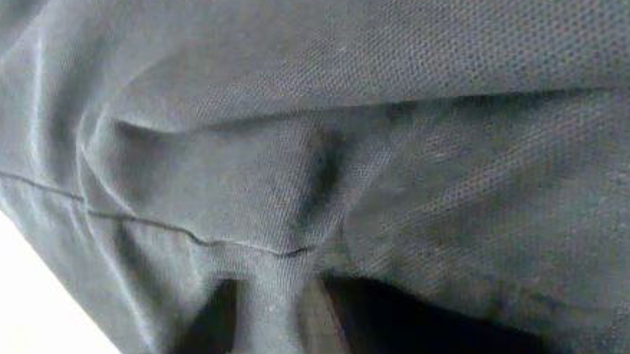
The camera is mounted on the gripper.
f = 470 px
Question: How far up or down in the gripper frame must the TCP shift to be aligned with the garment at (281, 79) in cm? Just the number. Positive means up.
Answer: 3.7

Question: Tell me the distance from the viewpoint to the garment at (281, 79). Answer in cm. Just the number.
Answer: 10.5

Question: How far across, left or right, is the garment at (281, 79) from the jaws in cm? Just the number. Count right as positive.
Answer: 0.2

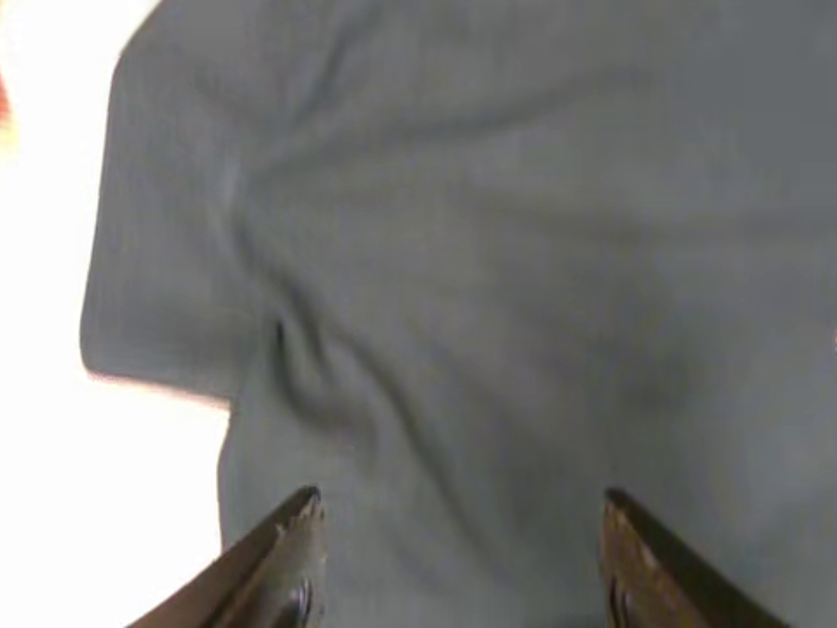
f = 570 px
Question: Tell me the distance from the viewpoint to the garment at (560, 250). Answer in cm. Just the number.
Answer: 25.7

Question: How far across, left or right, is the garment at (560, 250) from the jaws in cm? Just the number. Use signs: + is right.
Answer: 4.3

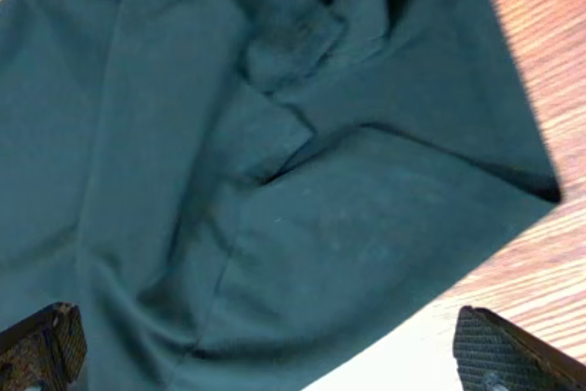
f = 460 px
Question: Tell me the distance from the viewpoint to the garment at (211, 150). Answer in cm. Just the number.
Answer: 30.6

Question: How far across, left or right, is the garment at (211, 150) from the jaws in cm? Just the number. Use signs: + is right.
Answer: -3.9

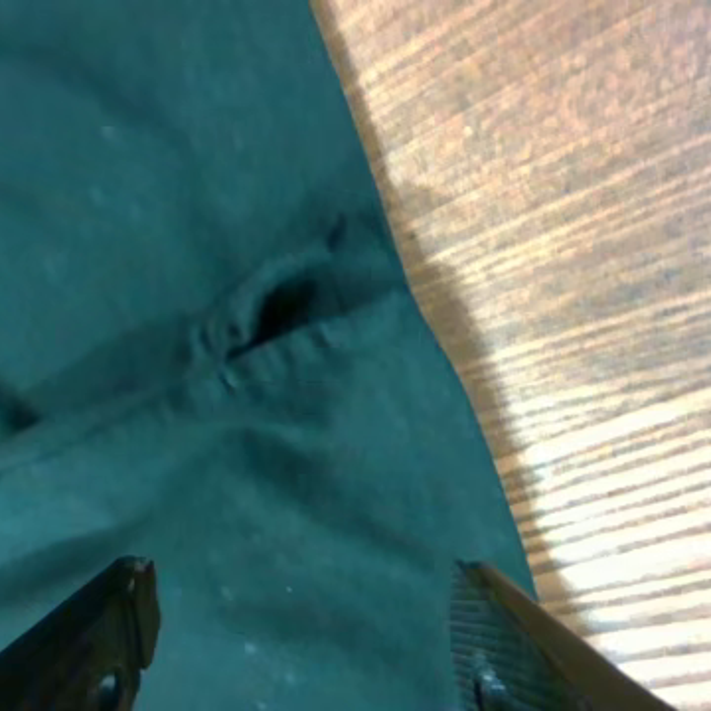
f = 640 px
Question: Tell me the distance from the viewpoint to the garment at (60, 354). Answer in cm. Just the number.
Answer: 19.8

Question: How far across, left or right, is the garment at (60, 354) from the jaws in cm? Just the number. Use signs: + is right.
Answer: -7.6

